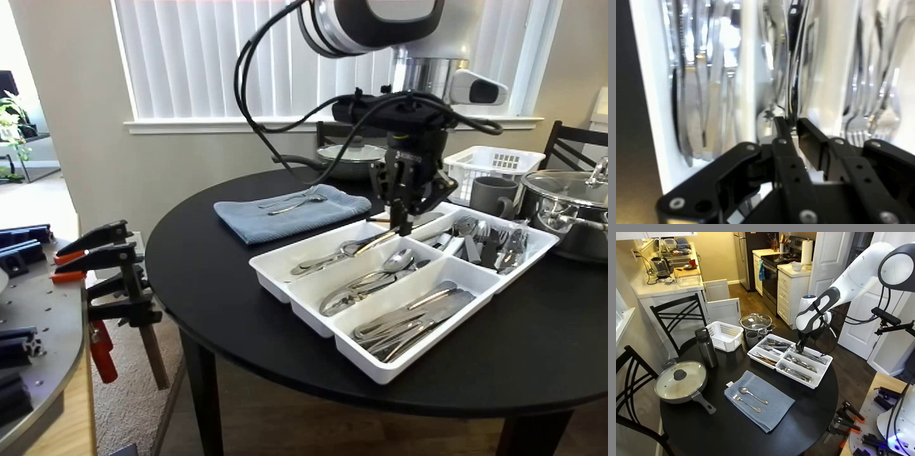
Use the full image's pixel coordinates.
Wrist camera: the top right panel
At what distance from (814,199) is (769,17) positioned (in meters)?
0.198

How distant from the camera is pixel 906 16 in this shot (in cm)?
24.7

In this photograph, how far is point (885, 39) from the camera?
25.4cm

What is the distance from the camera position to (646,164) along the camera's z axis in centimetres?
27.6

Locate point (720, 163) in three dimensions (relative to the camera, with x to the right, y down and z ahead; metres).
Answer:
(-0.021, 0.024, 0.106)

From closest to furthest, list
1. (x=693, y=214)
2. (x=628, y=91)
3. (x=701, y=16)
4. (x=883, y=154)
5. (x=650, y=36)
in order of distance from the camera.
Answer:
(x=693, y=214)
(x=883, y=154)
(x=650, y=36)
(x=701, y=16)
(x=628, y=91)

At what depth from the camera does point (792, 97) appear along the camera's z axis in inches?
10.36

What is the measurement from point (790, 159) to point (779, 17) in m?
0.173

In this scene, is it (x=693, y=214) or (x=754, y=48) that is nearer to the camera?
(x=693, y=214)

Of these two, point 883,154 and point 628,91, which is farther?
point 628,91

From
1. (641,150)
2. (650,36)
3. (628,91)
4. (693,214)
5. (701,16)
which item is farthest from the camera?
(641,150)

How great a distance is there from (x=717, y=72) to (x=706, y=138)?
3.11 inches

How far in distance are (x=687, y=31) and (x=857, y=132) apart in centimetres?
22.4

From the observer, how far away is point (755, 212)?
8.2 cm

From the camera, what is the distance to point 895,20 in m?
0.249

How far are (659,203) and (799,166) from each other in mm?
56

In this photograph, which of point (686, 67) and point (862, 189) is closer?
point (862, 189)

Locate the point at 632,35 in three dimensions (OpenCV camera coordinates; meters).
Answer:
(-0.136, -0.078, 0.227)

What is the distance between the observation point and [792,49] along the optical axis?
0.245 m

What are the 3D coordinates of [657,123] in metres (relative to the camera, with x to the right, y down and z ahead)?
(-0.110, 0.011, 0.228)

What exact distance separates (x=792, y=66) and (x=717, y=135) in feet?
0.382

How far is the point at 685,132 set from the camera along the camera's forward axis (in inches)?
10.09

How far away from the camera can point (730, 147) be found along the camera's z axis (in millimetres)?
272
